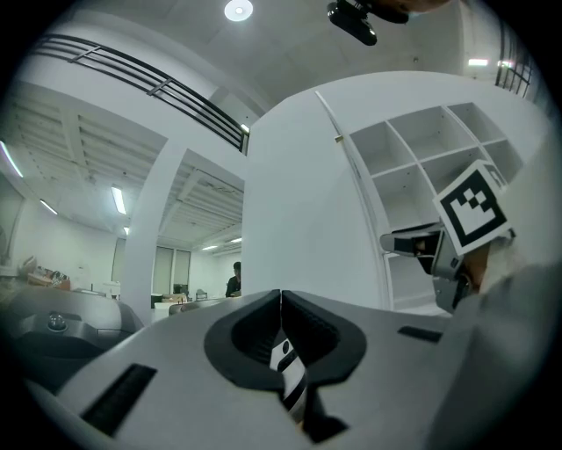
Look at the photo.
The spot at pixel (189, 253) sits 5.357 m from the camera.
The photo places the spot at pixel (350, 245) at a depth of 0.721 m.
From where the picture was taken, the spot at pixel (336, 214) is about 0.824 m away.
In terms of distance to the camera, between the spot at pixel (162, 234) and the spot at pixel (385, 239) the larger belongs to the spot at pixel (162, 234).
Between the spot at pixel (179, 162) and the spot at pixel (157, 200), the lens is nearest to the spot at pixel (157, 200).
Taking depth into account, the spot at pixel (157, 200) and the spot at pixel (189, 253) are 5.794 m apart.
